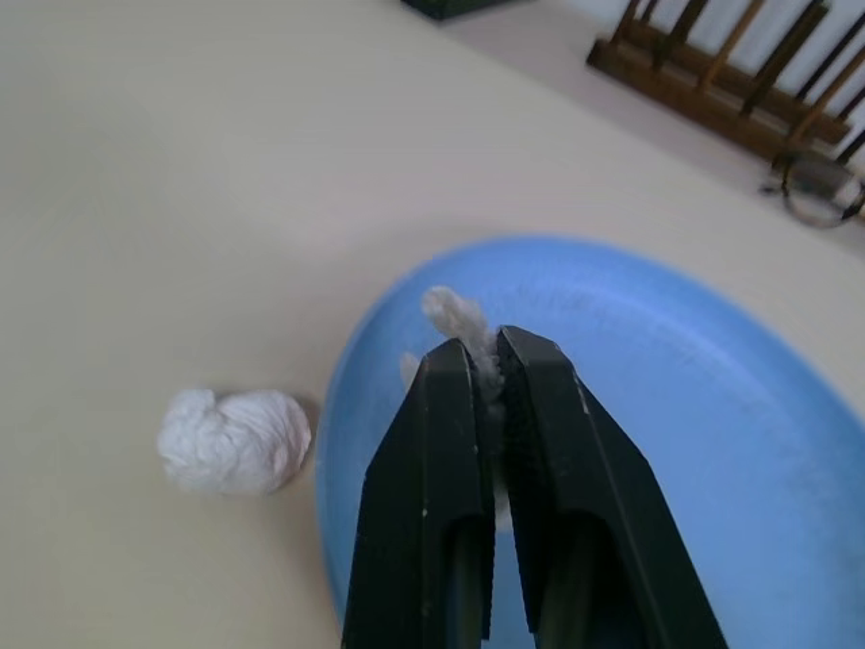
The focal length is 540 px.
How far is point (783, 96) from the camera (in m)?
0.437
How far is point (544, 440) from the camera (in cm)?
6.6
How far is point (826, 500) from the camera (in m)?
0.186
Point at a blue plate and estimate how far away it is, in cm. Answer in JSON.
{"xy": [752, 446], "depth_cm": 19.8}
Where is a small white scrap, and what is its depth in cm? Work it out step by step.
Pixel: (238, 442)
Edge pixels: (158, 440), (308, 443)
Size in the image = √((308 - 158)² + (443 - 440)²) = 150 px
Actual size ≈ 4.1 cm
Distance = focal length × actual size / size in the image = 540 × 4.1 / 150 = 14.8 cm
